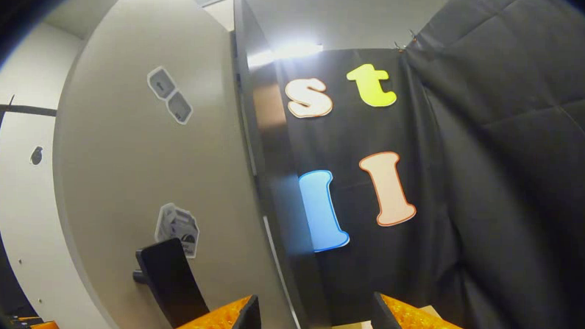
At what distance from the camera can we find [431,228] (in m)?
0.79

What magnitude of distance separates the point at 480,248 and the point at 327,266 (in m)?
0.58

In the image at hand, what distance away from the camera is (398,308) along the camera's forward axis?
0.322 feet

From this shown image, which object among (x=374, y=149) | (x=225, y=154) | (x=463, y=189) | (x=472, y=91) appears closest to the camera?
(x=225, y=154)

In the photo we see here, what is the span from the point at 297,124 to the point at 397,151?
425 millimetres

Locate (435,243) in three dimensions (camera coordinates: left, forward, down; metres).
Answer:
(-0.579, 0.767, 0.350)

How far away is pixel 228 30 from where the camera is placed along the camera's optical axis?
340 millimetres

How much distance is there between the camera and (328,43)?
3.849 ft

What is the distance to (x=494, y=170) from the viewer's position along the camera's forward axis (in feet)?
1.79

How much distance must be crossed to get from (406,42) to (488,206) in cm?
105.0

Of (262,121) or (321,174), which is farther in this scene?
(321,174)

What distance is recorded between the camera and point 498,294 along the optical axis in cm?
44.4

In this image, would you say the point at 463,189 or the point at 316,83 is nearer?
the point at 463,189

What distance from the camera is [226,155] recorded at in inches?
10.47

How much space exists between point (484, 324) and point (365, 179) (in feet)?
2.83

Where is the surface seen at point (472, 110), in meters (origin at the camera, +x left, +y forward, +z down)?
(-0.605, 0.614, -0.245)

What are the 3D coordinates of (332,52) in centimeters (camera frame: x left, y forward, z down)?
(-18.6, 106.0, -65.7)

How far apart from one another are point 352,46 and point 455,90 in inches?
26.81

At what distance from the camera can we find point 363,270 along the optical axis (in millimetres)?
761

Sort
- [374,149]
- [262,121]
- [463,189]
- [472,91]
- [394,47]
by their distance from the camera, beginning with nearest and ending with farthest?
[262,121]
[472,91]
[463,189]
[374,149]
[394,47]

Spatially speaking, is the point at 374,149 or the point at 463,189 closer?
the point at 463,189

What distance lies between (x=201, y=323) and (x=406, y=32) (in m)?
1.48

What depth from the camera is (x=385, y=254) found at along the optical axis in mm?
777
